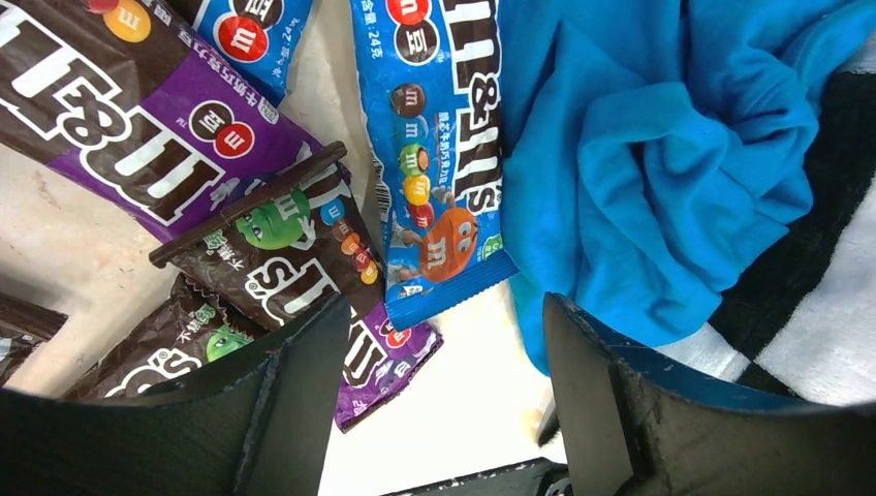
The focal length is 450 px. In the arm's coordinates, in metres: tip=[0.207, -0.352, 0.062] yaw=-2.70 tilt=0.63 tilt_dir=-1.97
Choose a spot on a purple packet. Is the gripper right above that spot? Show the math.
Purple packet: pixel (132, 109)
Where the gripper would land: (412, 271)
Error right in the picture ≈ -0.074 m
Error up in the picture ≈ 0.066 m
Picture right, in the arm's axes = (cos(yaw), sin(yaw)) = (cos(-2.70), sin(-2.70)) = (-0.904, -0.427)
Picture up, in the arm's axes = (-sin(yaw), cos(yaw)) = (0.427, -0.904)
Move = error right × picture right + error up × picture up = -0.074 × (-0.904, -0.427) + 0.066 × (0.427, -0.904) = (0.095, -0.028) m
New position = tip + move = (0.207, -0.352) + (0.095, -0.028) = (0.302, -0.380) m
Distance to move = √(0.095² + (-0.028)²) = 0.099 m
Lined up (within 0.02 m)? 0.099 ≥ 0.02, so no
